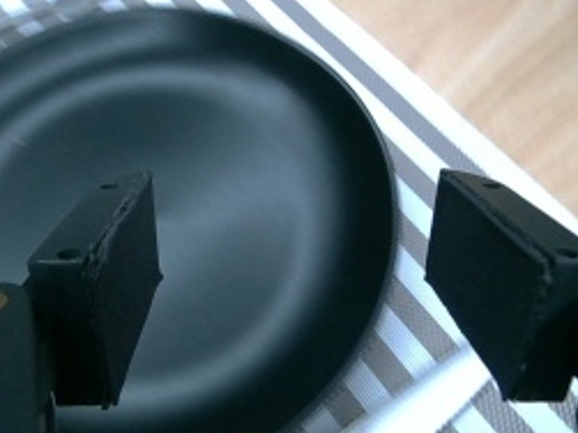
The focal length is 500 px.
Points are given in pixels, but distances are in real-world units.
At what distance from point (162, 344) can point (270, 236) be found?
0.064 metres

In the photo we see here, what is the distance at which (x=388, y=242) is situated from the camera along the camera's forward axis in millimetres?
187

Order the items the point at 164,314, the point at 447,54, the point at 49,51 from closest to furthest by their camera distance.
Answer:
1. the point at 164,314
2. the point at 49,51
3. the point at 447,54

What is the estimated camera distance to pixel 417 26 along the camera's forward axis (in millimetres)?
272

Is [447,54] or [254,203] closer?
[254,203]

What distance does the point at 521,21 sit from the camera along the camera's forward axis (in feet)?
0.902

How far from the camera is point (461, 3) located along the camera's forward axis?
0.280 m

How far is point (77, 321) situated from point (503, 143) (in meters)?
0.218

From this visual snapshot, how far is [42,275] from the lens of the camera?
72mm

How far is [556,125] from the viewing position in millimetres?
245

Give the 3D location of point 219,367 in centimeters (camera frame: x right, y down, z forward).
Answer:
(-2.7, 6.0, 19.5)

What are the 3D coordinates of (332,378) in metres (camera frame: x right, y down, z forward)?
(0.015, 0.055, 0.170)

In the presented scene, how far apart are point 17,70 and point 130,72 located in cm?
5.2

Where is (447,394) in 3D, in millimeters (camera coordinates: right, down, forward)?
(60, 68, 192)

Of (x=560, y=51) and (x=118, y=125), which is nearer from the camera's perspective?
(x=118, y=125)

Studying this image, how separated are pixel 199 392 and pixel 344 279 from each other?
7.1cm

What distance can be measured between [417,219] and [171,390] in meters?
0.126

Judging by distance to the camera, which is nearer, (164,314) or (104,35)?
(164,314)

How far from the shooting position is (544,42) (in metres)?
0.268

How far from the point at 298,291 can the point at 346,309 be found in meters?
0.024

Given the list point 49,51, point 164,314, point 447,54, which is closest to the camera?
point 164,314

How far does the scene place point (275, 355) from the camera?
19.5 centimetres

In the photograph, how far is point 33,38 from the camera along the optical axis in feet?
0.759
